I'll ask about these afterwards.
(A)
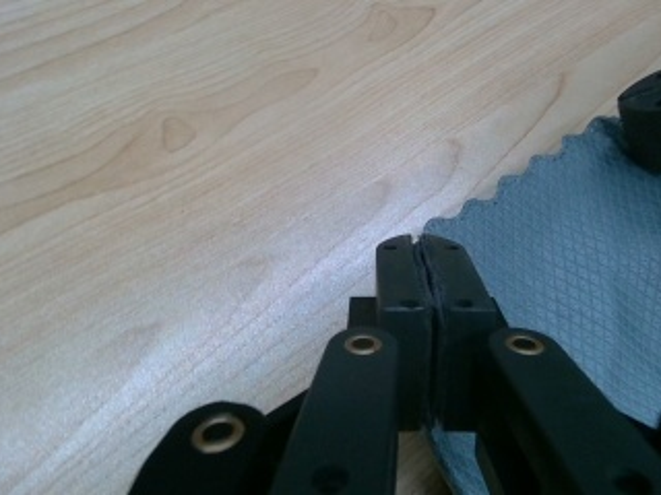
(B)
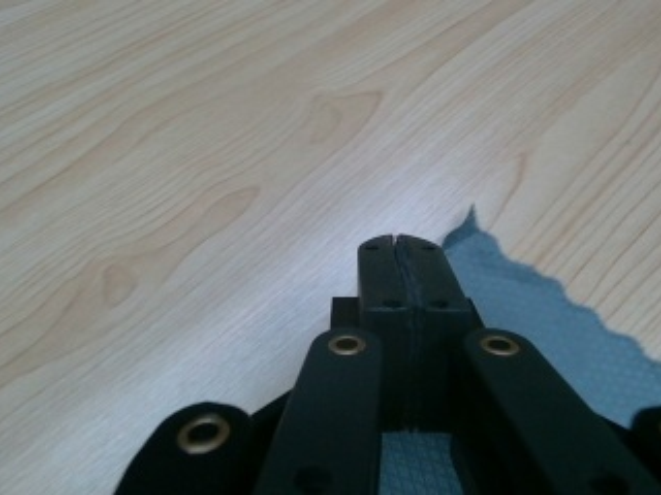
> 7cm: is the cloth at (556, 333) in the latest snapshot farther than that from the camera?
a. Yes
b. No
a
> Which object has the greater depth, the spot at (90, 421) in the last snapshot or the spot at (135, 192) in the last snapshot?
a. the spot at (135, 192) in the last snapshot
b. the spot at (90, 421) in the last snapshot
a
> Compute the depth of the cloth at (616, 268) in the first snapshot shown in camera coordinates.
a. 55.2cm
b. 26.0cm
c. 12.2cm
c
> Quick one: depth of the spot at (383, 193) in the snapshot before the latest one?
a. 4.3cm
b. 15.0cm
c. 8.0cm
b
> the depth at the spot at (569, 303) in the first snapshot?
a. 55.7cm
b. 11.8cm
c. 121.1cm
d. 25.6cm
b
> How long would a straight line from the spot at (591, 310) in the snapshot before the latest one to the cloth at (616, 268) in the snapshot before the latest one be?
1.6cm
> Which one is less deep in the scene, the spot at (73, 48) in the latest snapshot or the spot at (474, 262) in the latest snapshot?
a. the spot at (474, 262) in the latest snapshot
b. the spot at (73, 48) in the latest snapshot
a
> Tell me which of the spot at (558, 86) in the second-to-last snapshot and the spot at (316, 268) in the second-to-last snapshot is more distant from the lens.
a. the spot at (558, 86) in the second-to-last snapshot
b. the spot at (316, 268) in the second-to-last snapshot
a
